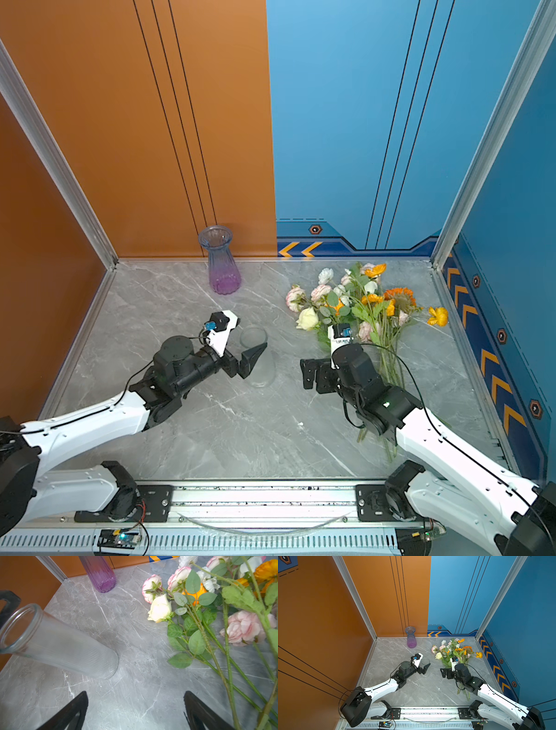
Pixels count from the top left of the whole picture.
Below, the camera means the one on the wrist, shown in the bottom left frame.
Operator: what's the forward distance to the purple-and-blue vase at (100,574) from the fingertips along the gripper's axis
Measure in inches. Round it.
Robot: 16 in
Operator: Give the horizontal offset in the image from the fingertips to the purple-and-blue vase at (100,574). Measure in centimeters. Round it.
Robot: 13 cm to the left
